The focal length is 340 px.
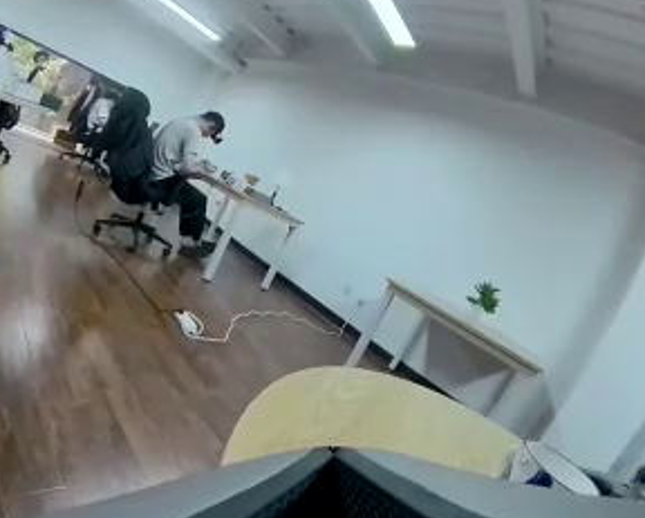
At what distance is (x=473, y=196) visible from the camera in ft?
8.799

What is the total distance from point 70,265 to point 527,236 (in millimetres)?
3094

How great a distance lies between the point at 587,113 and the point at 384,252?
2.085 meters

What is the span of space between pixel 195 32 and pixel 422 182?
3844mm

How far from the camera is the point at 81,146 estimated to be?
4311 millimetres

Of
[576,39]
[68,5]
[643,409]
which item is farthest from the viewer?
[68,5]

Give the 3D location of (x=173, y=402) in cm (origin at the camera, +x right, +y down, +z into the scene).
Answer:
(-56.2, 53.2, 116.4)

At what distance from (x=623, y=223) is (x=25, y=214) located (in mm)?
4232

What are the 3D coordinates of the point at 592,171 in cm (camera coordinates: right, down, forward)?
(206.4, -69.8, 216.5)

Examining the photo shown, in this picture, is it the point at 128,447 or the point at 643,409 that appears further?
the point at 643,409

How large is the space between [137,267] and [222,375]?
1.113 meters

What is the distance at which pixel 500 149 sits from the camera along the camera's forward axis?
260.2 centimetres

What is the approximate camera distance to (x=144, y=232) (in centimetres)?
256.1

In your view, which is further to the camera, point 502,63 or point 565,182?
point 502,63

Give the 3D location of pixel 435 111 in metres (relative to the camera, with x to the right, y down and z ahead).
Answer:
(1.052, -1.404, 2.987)

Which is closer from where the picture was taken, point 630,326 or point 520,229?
point 630,326

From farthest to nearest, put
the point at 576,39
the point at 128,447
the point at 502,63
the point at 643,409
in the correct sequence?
the point at 502,63, the point at 576,39, the point at 643,409, the point at 128,447

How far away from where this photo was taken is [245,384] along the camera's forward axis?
1.533 metres

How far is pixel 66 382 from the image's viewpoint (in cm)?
96.3

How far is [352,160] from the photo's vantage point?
3.415m

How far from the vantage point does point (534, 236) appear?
2.369m

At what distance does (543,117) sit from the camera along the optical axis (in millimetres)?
2426

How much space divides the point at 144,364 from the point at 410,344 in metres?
2.161
